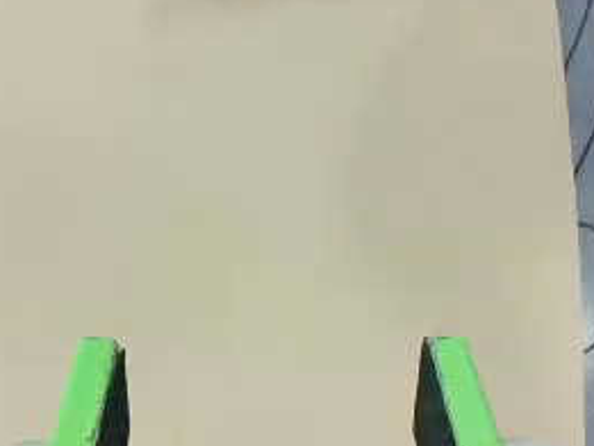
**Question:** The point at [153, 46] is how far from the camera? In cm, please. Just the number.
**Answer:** 50.9

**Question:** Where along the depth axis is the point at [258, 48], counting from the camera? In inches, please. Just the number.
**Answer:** 20.1

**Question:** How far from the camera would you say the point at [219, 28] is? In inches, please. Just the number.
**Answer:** 20.0

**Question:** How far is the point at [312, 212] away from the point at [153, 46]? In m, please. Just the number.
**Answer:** 0.146

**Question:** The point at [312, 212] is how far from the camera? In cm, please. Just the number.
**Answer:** 51.3

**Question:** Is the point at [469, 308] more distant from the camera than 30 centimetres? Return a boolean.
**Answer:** true

